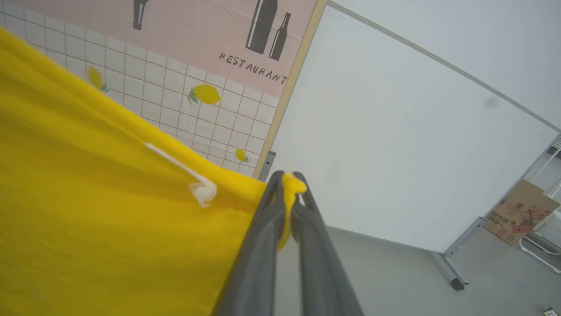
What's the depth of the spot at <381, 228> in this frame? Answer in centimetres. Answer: Close to 107.6 cm.
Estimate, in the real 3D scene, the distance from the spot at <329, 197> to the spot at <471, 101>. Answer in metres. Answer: They're about 0.661 m apart.
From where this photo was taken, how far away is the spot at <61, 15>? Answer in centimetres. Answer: The camera is 47.0 cm from the spot at <61, 15>.
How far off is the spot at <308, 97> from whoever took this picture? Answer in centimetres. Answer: I'd say 75.7 cm.
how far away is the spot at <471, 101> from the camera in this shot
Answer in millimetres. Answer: 794 mm or so.
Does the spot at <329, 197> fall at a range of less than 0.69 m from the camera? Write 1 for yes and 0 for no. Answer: 0
